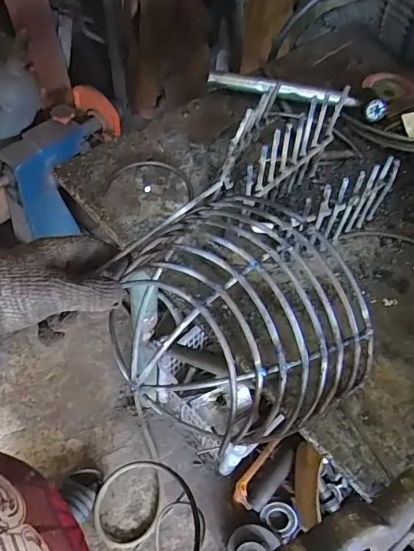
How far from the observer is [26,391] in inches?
49.85

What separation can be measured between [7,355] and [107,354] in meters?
0.291

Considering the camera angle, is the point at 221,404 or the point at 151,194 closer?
the point at 151,194

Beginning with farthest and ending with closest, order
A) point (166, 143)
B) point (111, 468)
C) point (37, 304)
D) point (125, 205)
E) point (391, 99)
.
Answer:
point (111, 468) > point (391, 99) > point (166, 143) > point (125, 205) > point (37, 304)

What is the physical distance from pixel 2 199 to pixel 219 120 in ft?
2.826

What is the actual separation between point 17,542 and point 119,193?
36.1 centimetres

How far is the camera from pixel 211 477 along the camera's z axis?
117.3 centimetres

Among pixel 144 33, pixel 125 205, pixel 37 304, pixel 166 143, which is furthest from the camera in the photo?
pixel 144 33

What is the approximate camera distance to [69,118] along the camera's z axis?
123.1 cm

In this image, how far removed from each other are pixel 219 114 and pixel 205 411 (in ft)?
2.547

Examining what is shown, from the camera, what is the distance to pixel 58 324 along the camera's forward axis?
1.230 feet

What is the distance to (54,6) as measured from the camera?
4.592 feet

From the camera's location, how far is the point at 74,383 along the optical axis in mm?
1293

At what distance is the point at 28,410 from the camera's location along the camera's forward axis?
1.240 metres

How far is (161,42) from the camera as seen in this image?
1.102 m

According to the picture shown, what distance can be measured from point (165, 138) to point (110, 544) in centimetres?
99.5

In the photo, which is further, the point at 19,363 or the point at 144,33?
the point at 19,363

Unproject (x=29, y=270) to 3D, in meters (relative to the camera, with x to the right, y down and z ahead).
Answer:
(-0.141, -0.004, 0.347)

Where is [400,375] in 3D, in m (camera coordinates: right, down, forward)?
(0.191, 0.098, 0.430)

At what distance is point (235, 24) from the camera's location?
1243mm

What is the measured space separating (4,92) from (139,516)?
116.4cm

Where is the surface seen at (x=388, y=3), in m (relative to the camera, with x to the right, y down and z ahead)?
(0.275, -0.413, 0.664)

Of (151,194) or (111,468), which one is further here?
(111,468)
